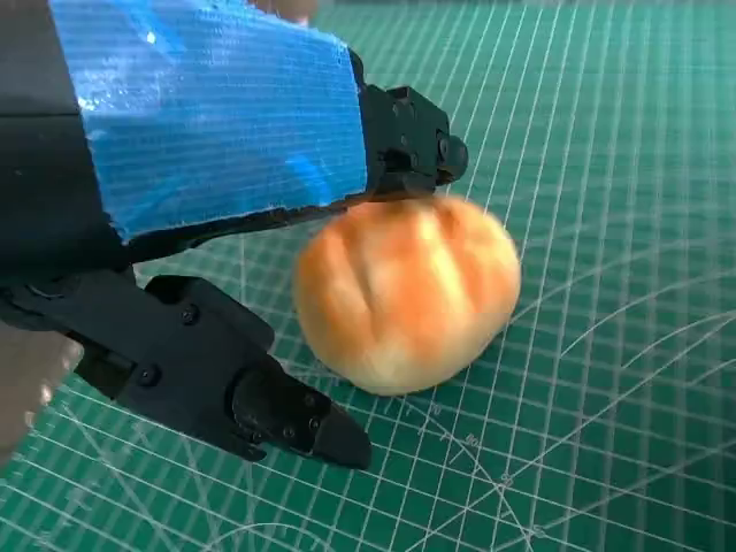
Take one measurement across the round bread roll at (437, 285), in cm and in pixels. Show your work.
Real size ≈ 7.5 cm
Opposite edges: (298, 317), (520, 267)
Size in the image = √((520 − 298)² + (317 − 267)²) = 228 px
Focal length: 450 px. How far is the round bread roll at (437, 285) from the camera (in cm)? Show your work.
Depth = focal length × real size / size in the image = 450 × 7.5 / 228 = 14.8 cm
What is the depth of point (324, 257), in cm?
14.3
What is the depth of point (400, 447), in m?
0.153
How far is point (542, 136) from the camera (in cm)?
21.7
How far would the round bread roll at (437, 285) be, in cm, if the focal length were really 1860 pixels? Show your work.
Depth = focal length × real size / size in the image = 1860 × 7.5 / 228 = 61.2 cm
